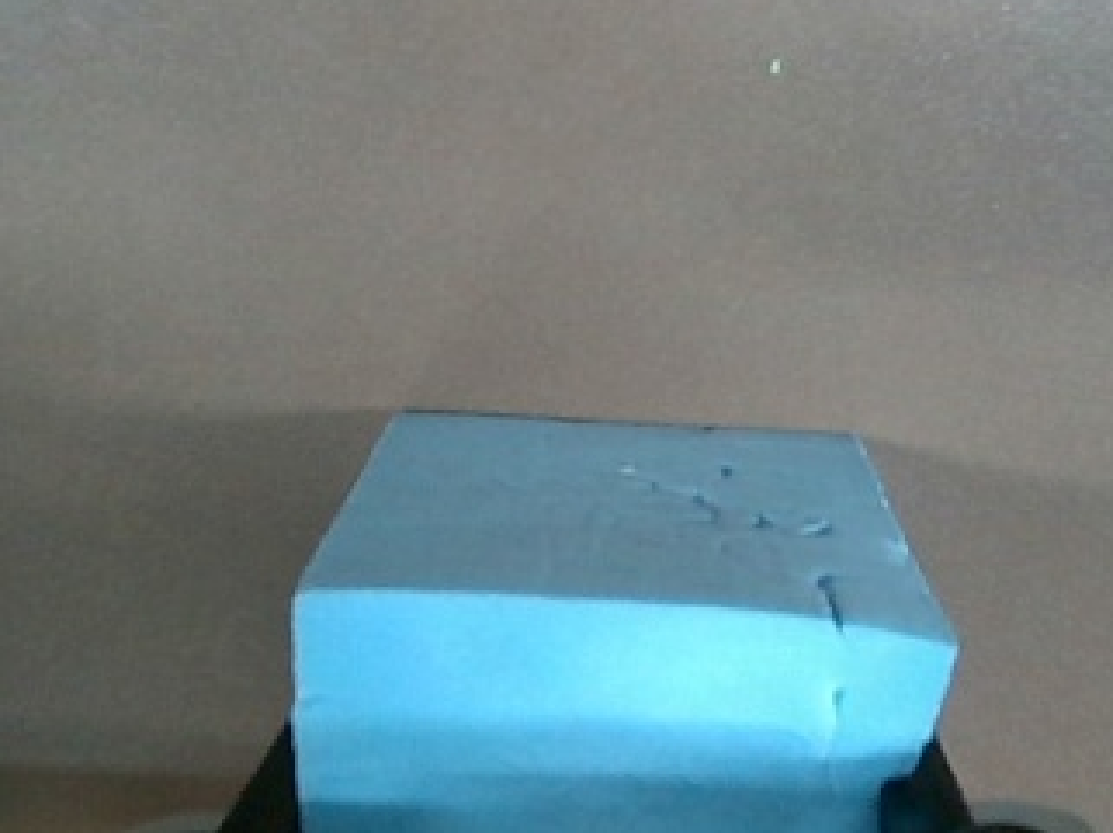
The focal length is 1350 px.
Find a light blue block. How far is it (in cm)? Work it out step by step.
Location: (618, 668)
Edges: (296, 739), (924, 739)
Size in pixels = 924 - 296 = 628 px
Real size ≈ 5.7 cm
Distance from the camera = focal length · real size / size in pixels = 1350 · 5.7 / 628 = 12.3 cm
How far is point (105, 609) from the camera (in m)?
0.181
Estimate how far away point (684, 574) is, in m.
0.128
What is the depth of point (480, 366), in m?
0.178
